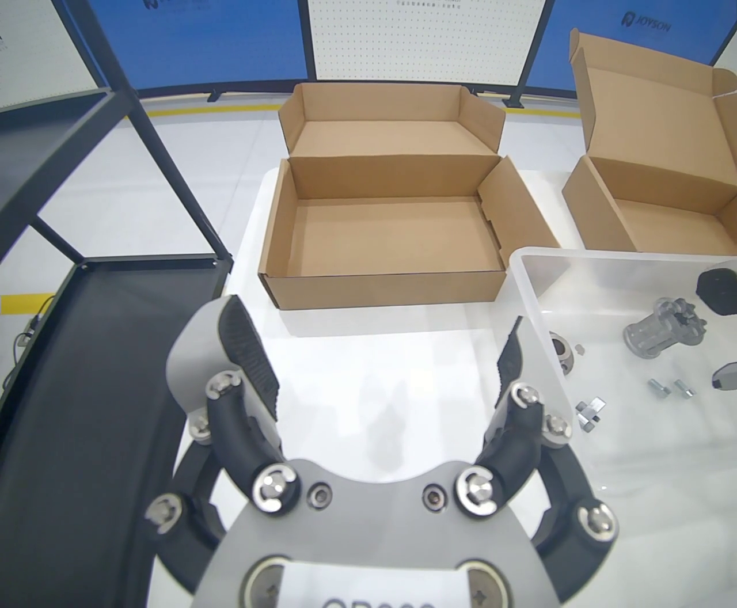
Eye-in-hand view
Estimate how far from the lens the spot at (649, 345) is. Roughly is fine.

29 cm

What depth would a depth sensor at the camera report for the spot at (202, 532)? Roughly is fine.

7 cm

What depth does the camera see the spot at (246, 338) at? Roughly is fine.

10 cm

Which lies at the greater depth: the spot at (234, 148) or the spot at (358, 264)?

The spot at (234, 148)

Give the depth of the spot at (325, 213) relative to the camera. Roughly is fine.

41 cm

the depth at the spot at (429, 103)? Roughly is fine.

51 cm

